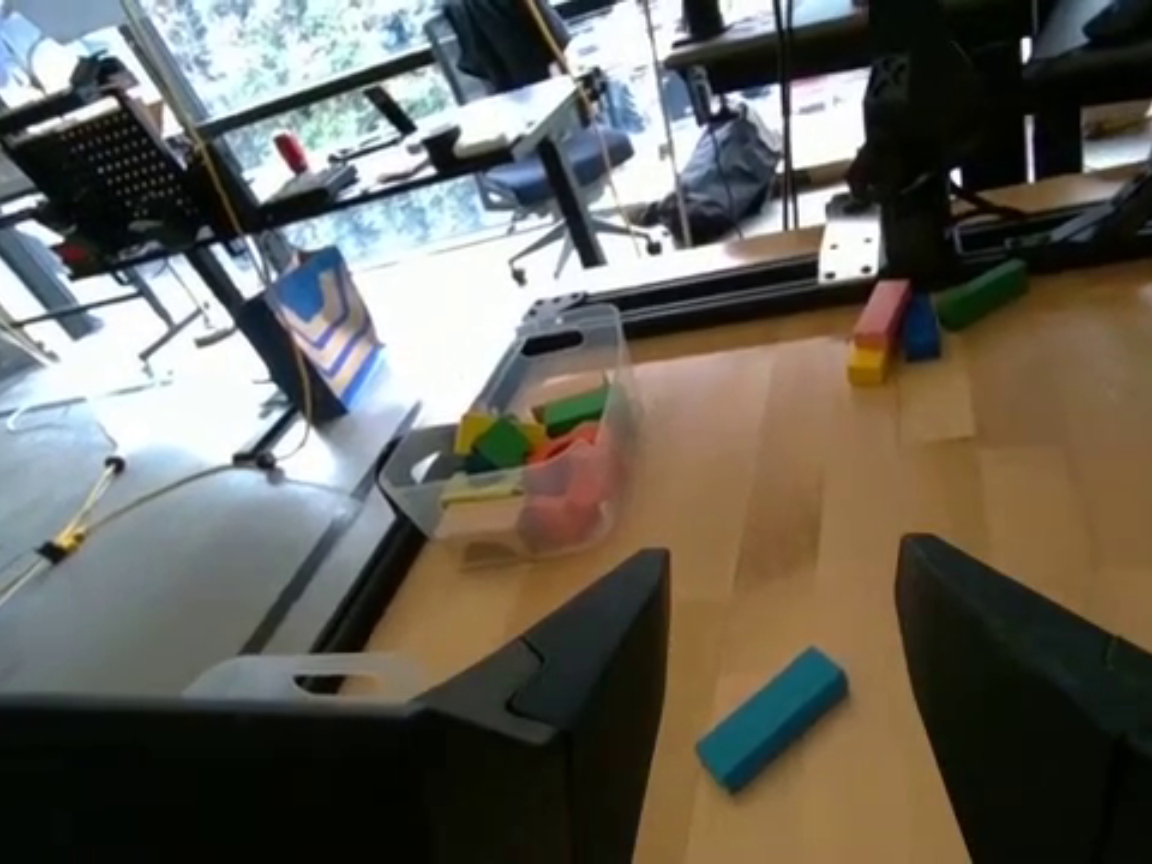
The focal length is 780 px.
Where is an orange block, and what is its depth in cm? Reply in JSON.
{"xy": [877, 327], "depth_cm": 56.1}
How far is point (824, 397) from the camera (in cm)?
56.2
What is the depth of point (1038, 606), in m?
0.081
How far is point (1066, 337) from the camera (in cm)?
53.5
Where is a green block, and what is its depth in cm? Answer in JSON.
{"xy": [999, 286], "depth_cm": 57.6}
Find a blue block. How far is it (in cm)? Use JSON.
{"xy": [786, 706], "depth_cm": 35.9}
